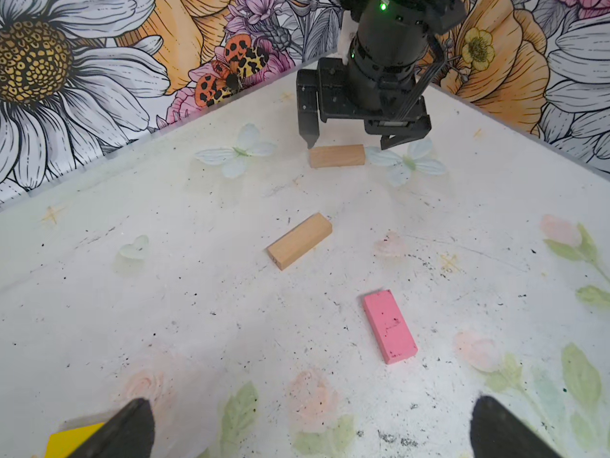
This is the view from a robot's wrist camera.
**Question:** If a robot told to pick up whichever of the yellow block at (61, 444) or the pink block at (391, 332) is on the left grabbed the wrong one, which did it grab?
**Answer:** the pink block

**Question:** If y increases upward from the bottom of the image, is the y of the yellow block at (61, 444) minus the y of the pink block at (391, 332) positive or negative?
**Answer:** negative

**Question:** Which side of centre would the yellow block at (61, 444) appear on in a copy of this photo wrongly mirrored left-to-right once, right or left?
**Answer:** right

